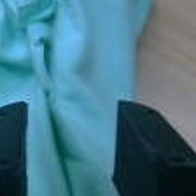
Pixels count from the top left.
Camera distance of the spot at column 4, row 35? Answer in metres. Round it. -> 0.17 m
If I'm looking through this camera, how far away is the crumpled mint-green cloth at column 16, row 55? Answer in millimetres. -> 177 mm
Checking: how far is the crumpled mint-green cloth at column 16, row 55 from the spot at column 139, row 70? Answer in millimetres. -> 69 mm
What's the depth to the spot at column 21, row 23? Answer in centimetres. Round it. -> 18 cm
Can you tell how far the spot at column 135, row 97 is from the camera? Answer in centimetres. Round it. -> 20 cm
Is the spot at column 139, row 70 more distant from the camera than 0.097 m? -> Yes
